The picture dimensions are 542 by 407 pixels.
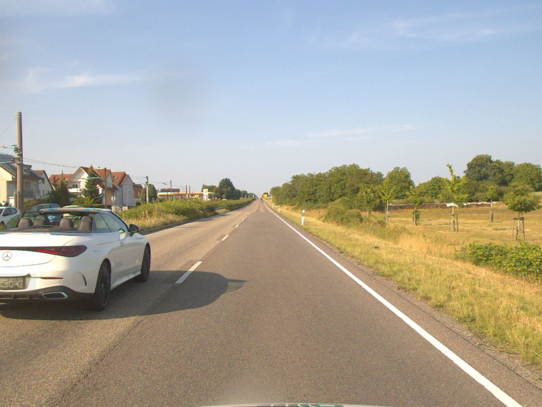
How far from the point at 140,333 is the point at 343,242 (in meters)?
16.7

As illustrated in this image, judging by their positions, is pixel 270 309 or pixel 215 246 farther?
pixel 215 246

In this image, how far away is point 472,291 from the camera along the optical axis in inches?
391

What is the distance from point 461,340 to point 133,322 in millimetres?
4056

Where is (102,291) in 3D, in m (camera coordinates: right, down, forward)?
(-2.39, 1.18, 7.73)

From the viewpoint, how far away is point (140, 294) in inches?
365

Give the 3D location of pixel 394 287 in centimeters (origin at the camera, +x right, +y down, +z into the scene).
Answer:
(239, 154, 1060)

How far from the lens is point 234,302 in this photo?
8.44m

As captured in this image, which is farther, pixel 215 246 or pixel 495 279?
pixel 215 246

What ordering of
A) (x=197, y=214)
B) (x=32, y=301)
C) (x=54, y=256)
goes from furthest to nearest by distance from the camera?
(x=197, y=214) → (x=54, y=256) → (x=32, y=301)

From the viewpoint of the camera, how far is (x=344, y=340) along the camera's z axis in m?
6.28

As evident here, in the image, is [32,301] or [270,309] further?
[270,309]

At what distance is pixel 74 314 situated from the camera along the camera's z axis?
6.40 meters

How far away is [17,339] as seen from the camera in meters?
6.16

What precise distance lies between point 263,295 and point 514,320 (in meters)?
3.83

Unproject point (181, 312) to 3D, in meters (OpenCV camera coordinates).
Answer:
(-1.26, 1.47, 7.76)

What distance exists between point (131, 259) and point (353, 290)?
12.9 ft

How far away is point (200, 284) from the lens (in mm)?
10351

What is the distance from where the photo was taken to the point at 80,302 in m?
6.68

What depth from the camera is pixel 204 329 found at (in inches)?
267

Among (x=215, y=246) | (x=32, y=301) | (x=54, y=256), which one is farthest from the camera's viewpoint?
(x=215, y=246)

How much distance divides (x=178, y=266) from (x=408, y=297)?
602 cm

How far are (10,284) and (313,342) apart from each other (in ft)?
10.7
